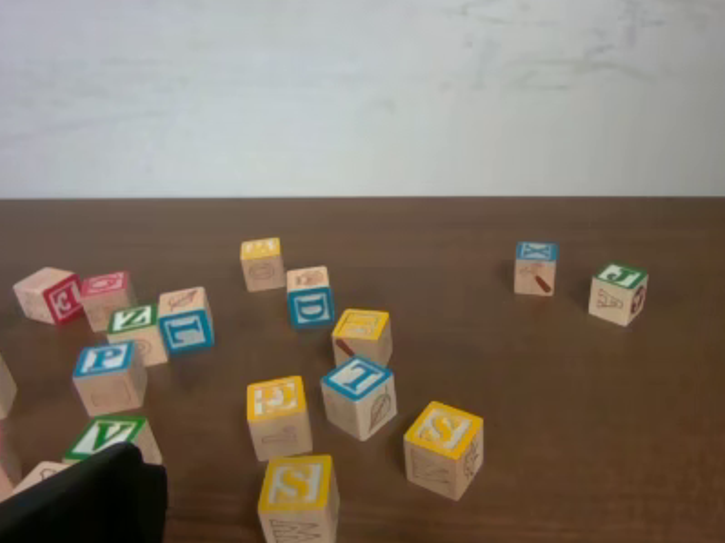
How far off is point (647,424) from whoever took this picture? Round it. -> approx. 33 cm
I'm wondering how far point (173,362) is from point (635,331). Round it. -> approx. 33 cm
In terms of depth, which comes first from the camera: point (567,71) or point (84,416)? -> point (84,416)
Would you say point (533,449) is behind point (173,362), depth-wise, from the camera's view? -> no
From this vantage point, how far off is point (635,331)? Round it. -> approx. 41 cm
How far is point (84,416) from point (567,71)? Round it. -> approx. 50 cm
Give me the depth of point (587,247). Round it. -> approx. 52 cm
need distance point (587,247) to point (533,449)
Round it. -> approx. 26 cm
